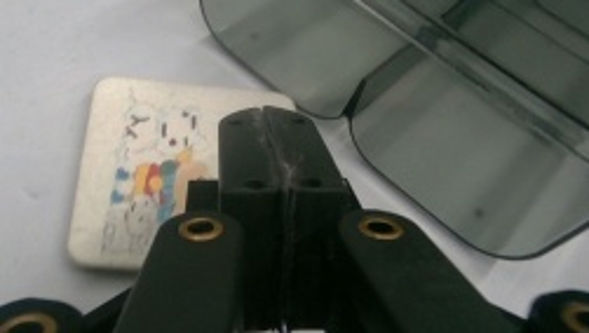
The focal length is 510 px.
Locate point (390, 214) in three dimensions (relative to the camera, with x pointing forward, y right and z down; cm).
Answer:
(8.4, 1.5, 0.8)

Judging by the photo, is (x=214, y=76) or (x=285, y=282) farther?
(x=214, y=76)

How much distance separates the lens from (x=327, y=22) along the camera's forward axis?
0.434ft

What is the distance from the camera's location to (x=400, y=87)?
12.9 centimetres

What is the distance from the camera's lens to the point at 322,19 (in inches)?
5.21

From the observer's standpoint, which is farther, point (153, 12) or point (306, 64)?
point (153, 12)

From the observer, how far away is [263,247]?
0.276 feet

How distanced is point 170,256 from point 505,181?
8.7 centimetres

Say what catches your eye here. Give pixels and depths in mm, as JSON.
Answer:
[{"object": "card", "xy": [141, 170], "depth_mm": 127}]

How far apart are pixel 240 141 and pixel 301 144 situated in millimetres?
12

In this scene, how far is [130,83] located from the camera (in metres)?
0.143

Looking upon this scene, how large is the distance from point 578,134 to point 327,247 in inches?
2.38

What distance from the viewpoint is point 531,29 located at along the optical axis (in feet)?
0.686

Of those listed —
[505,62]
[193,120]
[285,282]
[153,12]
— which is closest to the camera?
[285,282]

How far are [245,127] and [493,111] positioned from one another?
0.054m

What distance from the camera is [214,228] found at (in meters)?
0.077

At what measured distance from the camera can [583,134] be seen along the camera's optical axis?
109 millimetres

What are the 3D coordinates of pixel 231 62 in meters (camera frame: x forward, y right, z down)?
(0.163, -0.021, -0.033)
